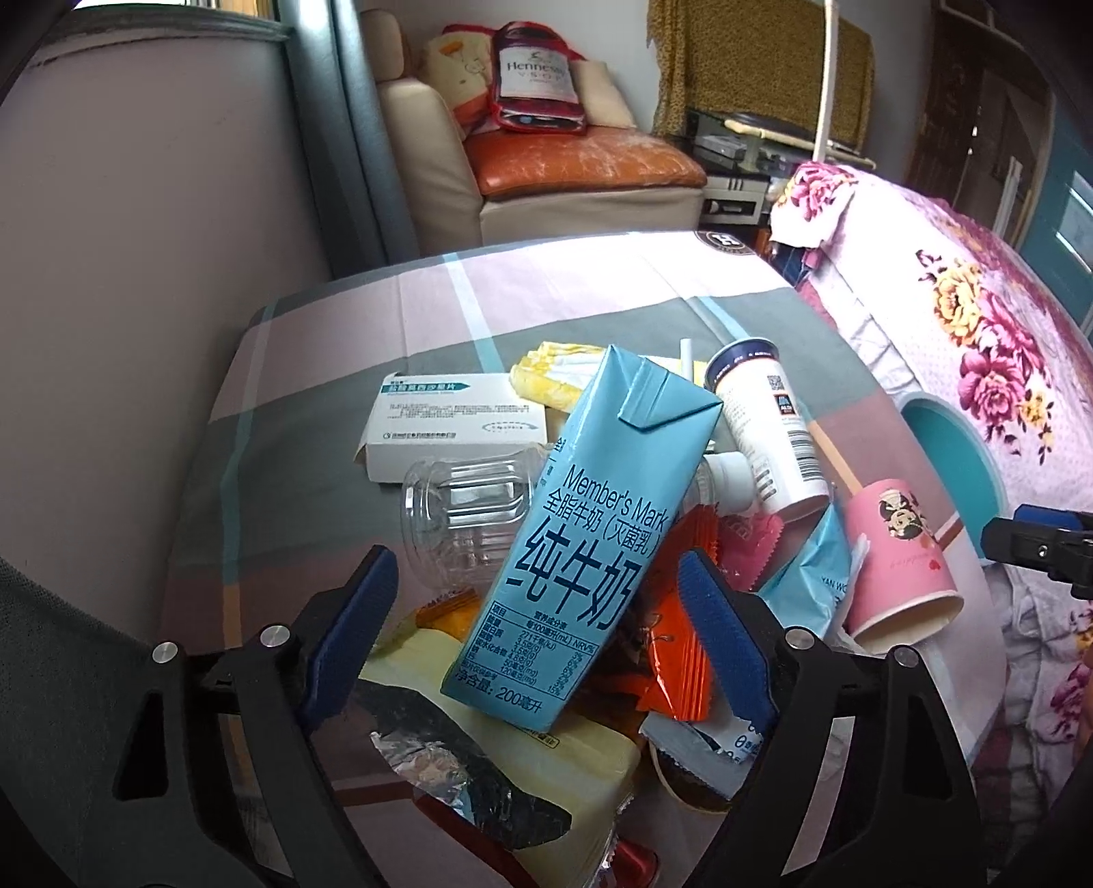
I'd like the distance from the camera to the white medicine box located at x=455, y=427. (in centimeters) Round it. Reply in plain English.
In camera coordinates, the white medicine box located at x=455, y=427 has a depth of 24 cm.
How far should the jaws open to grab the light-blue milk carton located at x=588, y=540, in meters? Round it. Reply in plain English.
The span of the light-blue milk carton located at x=588, y=540 from edge to edge is 0.04 m.
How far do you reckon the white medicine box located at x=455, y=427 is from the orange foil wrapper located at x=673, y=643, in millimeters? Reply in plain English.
The white medicine box located at x=455, y=427 and the orange foil wrapper located at x=673, y=643 sit about 173 mm from each other.
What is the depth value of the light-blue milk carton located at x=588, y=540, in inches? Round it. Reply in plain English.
In camera coordinates, the light-blue milk carton located at x=588, y=540 has a depth of 4 in.
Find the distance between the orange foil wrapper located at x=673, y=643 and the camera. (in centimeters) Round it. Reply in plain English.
The z-distance from the camera to the orange foil wrapper located at x=673, y=643 is 11 cm.
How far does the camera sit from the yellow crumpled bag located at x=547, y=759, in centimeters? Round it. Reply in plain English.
Along the camera's viewing axis, the yellow crumpled bag located at x=547, y=759 is 11 cm out.
